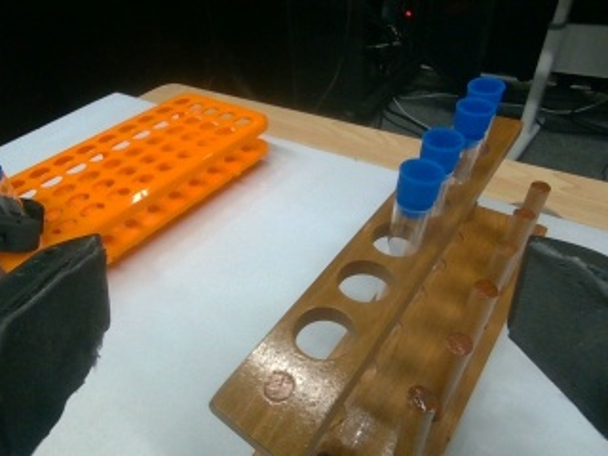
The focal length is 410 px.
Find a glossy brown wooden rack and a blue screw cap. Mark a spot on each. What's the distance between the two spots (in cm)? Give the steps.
Glossy brown wooden rack: pixel (373, 399), depth ≈ 20.1 cm
Blue screw cap: pixel (474, 116), depth ≈ 18.1 cm
Offset in the image plane ≈ 13.9 cm
Depth offset = 20.1 - 18.1 = 2.0 cm
Straight-line distance = sqrt(offset in the image plane^2 + depth offset^2) = sqrt(13.9^2 + 2.0^2) = 14.0 cm
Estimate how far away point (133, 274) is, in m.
0.310
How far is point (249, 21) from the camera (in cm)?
145.1
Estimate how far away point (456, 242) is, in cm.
27.4
